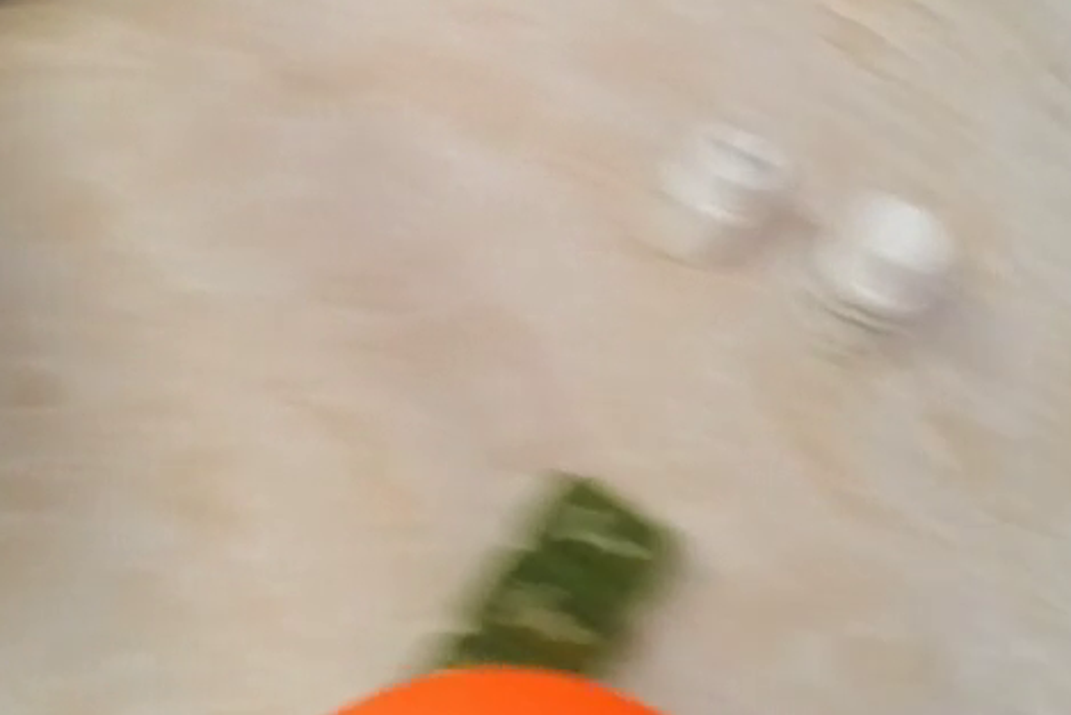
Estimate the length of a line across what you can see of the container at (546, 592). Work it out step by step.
Physical size ≈ 4.1 cm
Edge pixels: (501, 562), (623, 643)
Size in the image = sqrt((623 - 501)^2 + (643 - 562)^2) = 146 px
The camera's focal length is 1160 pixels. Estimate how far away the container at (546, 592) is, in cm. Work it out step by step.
Depth = focal length * physical size / size in the image = 1160 * 4.1 / 146 = 32.6 cm
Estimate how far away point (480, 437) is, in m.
0.37
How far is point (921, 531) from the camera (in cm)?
36.6
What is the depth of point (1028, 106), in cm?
50.0
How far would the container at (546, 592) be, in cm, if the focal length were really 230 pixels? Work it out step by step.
Depth = focal length * physical size / size in the image = 230 * 4.1 / 146 = 6.5 cm
